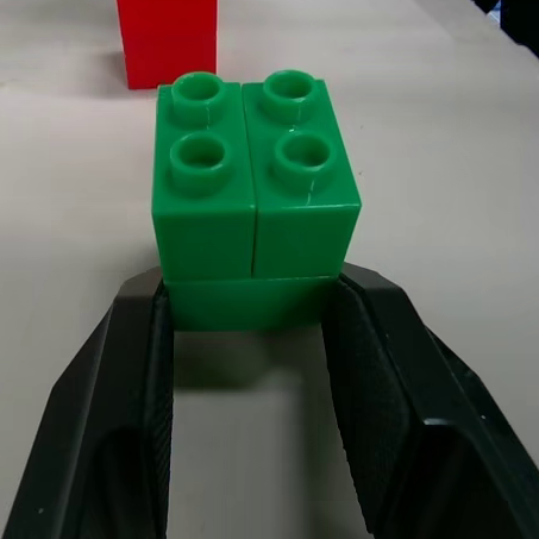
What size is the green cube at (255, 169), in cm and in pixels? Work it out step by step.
Actual span ≈ 4.9 cm
Edge pixels: (253, 82), (259, 328)
Span in pixels = sqrt((259 - 253)^2 + (328 - 82)^2) = 246 px
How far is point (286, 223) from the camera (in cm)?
7.5
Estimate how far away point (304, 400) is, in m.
0.085
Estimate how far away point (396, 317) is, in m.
0.074
